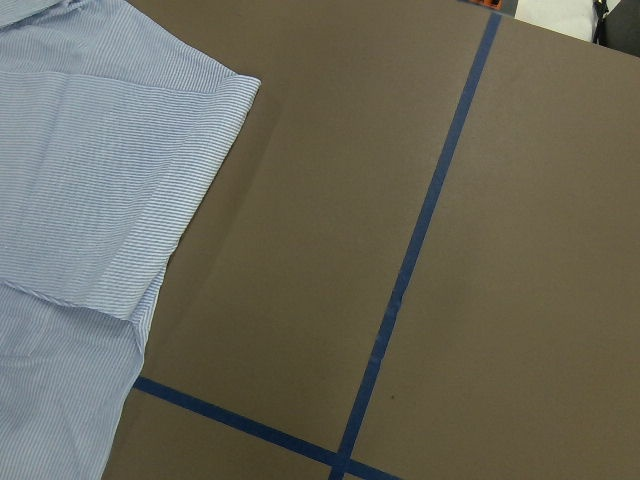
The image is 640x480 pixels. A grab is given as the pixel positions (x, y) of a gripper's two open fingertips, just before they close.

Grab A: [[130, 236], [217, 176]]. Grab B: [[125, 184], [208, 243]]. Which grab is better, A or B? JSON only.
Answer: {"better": "B", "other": "too_narrow"}

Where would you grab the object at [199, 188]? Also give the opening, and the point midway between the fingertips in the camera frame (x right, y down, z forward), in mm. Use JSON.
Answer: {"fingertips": [[145, 177], [208, 221]], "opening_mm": 65, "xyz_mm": [-116, -31, 373]}

